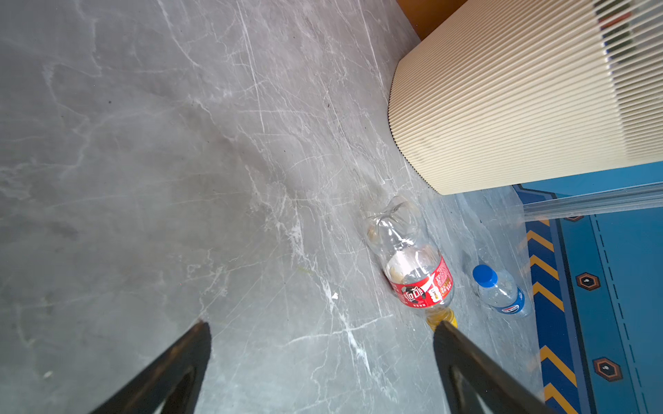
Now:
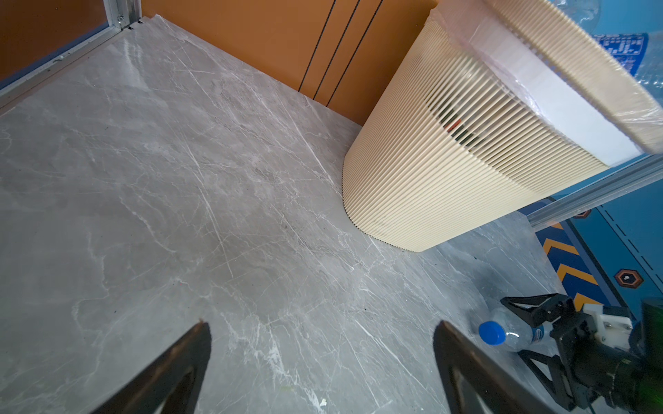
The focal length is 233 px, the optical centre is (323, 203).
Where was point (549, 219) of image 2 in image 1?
[541, 214]
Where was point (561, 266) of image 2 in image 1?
[534, 257]
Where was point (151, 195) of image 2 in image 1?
out of view
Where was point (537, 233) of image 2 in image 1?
[526, 223]
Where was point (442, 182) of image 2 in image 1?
[541, 106]
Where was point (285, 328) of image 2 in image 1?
[311, 212]
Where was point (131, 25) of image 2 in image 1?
out of view
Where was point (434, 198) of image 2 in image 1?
[515, 126]
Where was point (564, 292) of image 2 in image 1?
[530, 276]
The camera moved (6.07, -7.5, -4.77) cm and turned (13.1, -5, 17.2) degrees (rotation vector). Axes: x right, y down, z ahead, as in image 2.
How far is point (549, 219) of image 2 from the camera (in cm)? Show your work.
Same point in image 1: (541, 214)
Lens distortion: small
With the camera's turn undone = (541, 214) rotated by (-13.1, 5, -17.2) degrees = (584, 196)
Disparity in x = 584 - 549 = 35 px
Pixels from centre = 584 - 323 = 261 px
Depth = (focal length * move right - pixels from centre * move ahead) / disparity = (233 * 6.07 - 261 * (-4.77)) / 35 = (1414.31 - (-1244.97)) / 35 = 2659.28 / 35 = 76.0 cm
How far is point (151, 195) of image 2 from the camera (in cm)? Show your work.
Same point in image 1: out of view, so can't triangulate
Estimated depth ~ 27.1 cm
